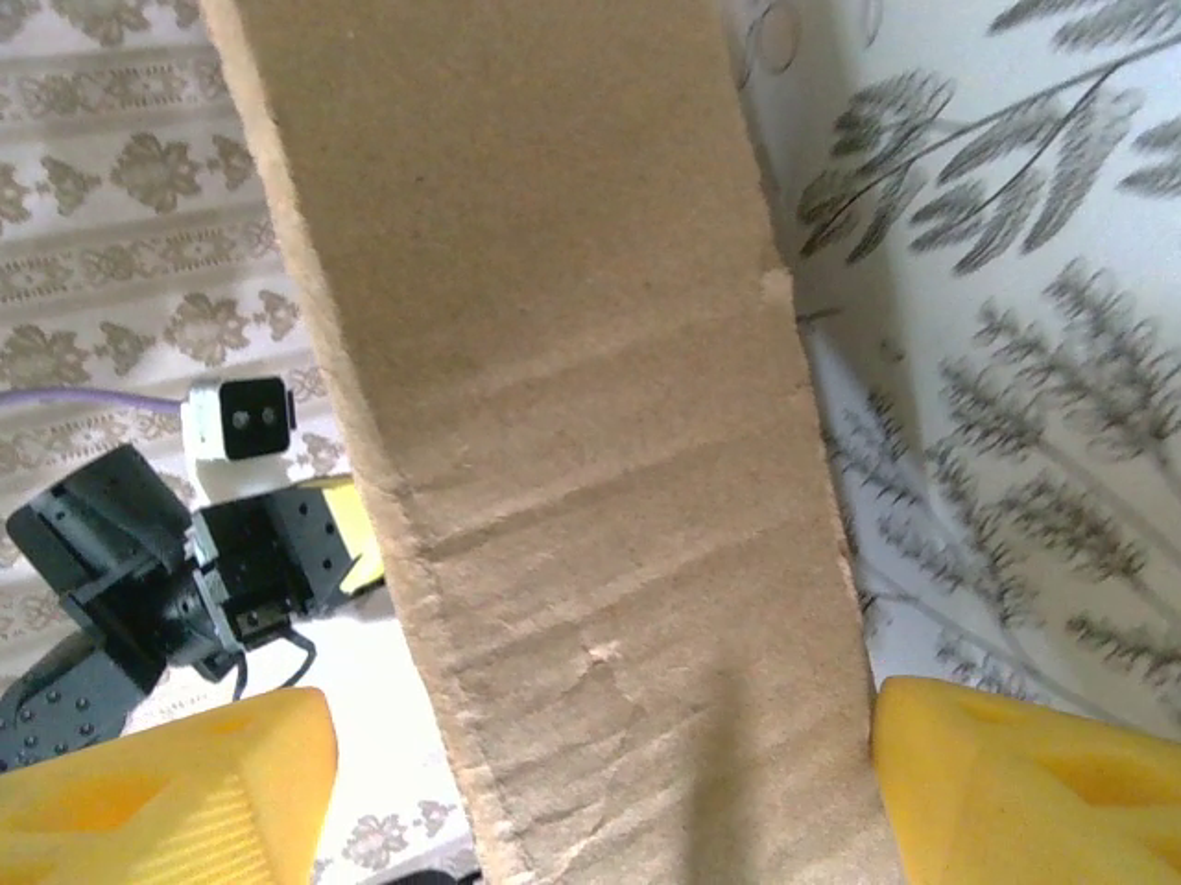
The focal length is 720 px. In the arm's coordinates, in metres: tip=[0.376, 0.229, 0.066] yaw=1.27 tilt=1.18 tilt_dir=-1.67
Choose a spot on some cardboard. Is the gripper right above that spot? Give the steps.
Cardboard: at (519, 207)
Going straight down, the gripper lands at: (920, 590)
Gap right in the image ≈ -0.023 m
Gap up in the image ≈ 0.059 m
Image right, in the arm's axes = (cos(yaw), sin(yaw)) = (cos(1.27), sin(1.27)) = (0.296, 0.955)
Image up, in the arm's axes = (-sin(yaw), cos(yaw)) = (-0.955, 0.296)
Move = gap right × image right + gap up × image up = -0.023 × (0.296, 0.955) + 0.059 × (-0.955, 0.296) = (-0.063, -0.005) m
Goal = tip + move = (0.376, 0.229) + (-0.063, -0.005) = (0.313, 0.224) m
Distance to move = √((-0.063)² + (-0.005)²) = 0.063 m
Lined up (within 0.02 m)? 0.063 ≥ 0.02, so no
